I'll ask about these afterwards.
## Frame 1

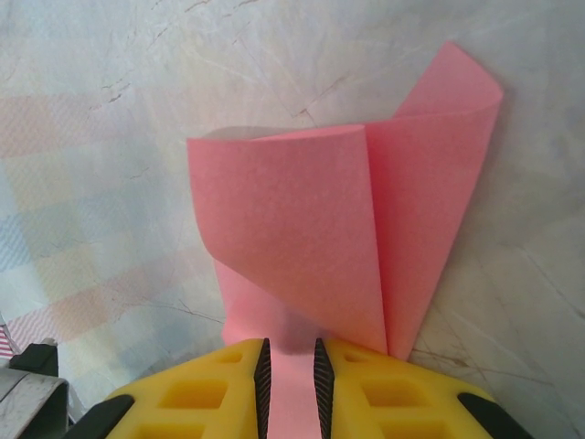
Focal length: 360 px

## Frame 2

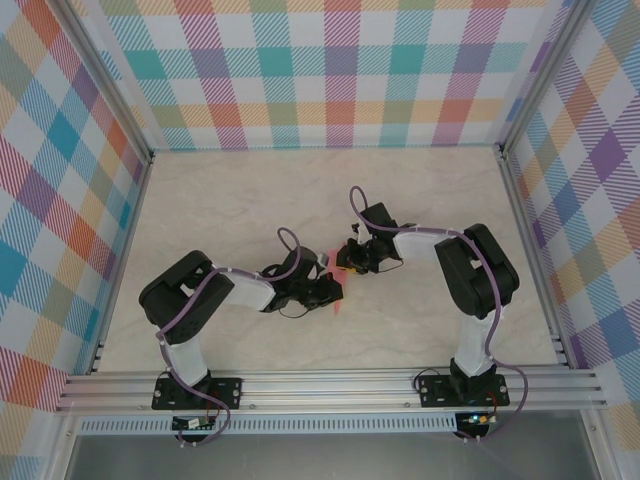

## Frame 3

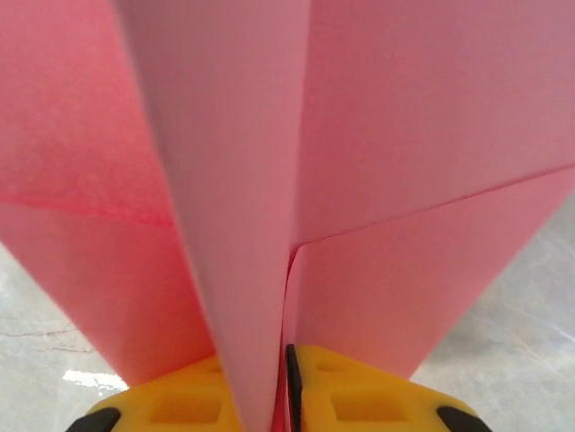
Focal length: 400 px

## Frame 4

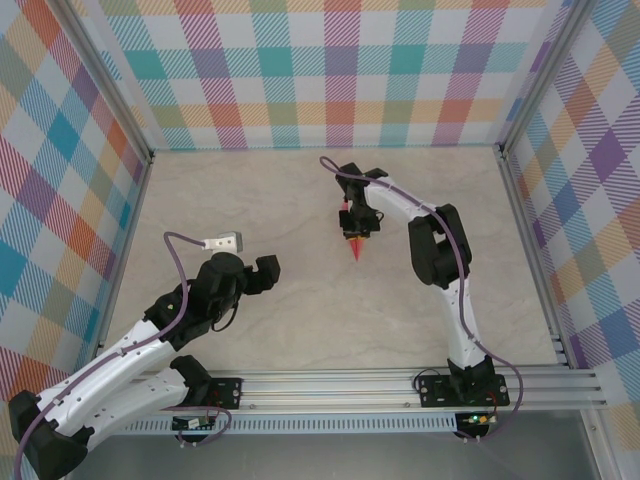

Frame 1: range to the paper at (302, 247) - 8.1 centimetres
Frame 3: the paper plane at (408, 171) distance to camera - 7.7 centimetres
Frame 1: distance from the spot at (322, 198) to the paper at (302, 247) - 1.4 centimetres
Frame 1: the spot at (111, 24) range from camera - 10.9 centimetres
